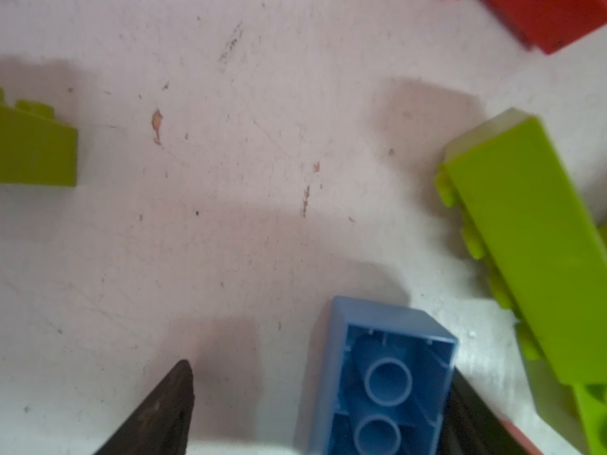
(1) what is distance of the spot at (545,45) to the camera
I need it in cm. Number only.
Solution: 8.7
(2) Tell me how far it is between the spot at (170,91) and the spot at (391,447). I need it in cm. Number only.
Solution: 12.4
(3) Tell me how far into the scene the spot at (81,119) sits, measured from the camera. I need it in cm. Number only.
Solution: 8.7
(4) How far from the camera would you say the spot at (145,343) is? I need it in cm. Number only.
Solution: 9.7
(5) The spot at (111,299) closer than 5 cm to the lens?
Solution: No
(6) What's the depth of the spot at (391,447) in this frame? I need it in cm. Number only.
Solution: 8.3
(7) I want to know how far the spot at (170,91) is from the camera. I need it in cm. Number only.
Solution: 8.8
